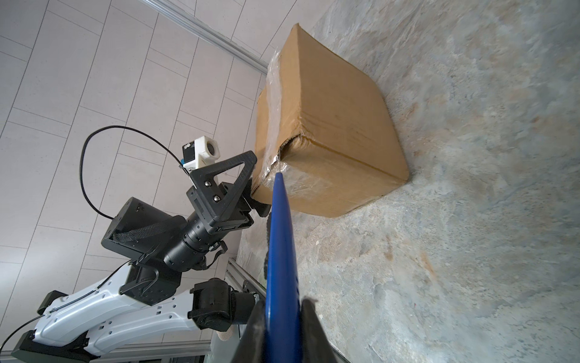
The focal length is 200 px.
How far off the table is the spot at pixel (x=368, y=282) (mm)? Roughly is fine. About 0 mm.
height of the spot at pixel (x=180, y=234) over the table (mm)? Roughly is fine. About 224 mm.
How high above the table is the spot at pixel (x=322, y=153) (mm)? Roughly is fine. About 134 mm.
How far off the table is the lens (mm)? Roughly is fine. About 248 mm.
